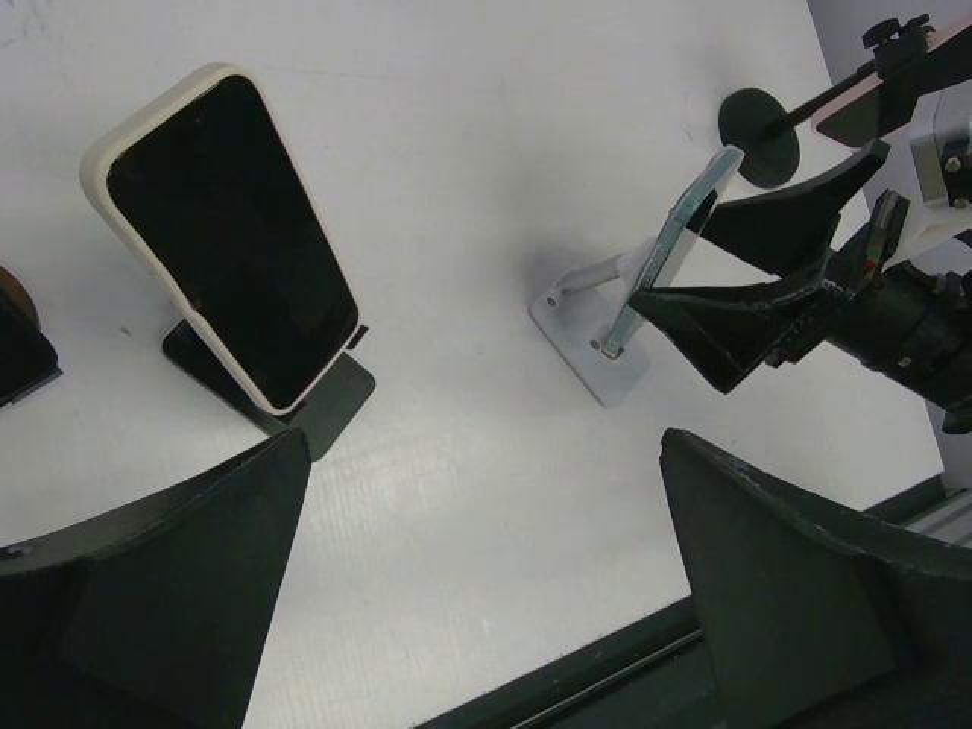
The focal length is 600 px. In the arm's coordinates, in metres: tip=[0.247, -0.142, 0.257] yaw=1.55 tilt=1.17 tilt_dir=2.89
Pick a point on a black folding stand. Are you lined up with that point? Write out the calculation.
Black folding stand: at (342, 391)
Where the gripper would land if it went straight down: (295, 482)
Gap right in the picture ~ 0.024 m
Gap up in the picture ~ 0.058 m
Picture right, in the arm's axes = (cos(yaw), sin(yaw)) = (cos(1.55), sin(1.55)) = (0.021, 1.000)
Picture up, in the arm's axes = (-sin(yaw), cos(yaw)) = (-1.000, 0.021)
Move = gap right * picture right + gap up * picture up = 0.024 * (0.021, 1.000) + 0.058 * (-1.000, 0.021) = (-0.057, 0.025) m
Target = tip + move = (0.247, -0.142) + (-0.057, 0.025) = (0.190, -0.117) m
Length of the move = sqrt((-0.057)**2 + 0.025**2) = 0.062 m
Lined up (within 0.02 m)? 0.062 >= 0.02, so no
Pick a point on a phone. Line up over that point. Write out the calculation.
Phone: at (193, 181)
Where the gripper would land if it went straight down: (295, 482)
Gap right in the picture ~ -0.072 m
Gap up in the picture ~ 0.098 m
Picture right, in the arm's axes = (cos(yaw), sin(yaw)) = (cos(1.55), sin(1.55)) = (0.021, 1.000)
Picture up, in the arm's axes = (-sin(yaw), cos(yaw)) = (-1.000, 0.021)
Move = gap right * picture right + gap up * picture up = -0.072 * (0.021, 1.000) + 0.098 * (-1.000, 0.021) = (-0.100, -0.070) m
Target = tip + move = (0.247, -0.142) + (-0.100, -0.070) = (0.147, -0.212) m
Length of the move = sqrt((-0.100)**2 + (-0.070)**2) = 0.122 m
Lined up to begin with (within 0.02 m)? 0.122 >= 0.02, so no
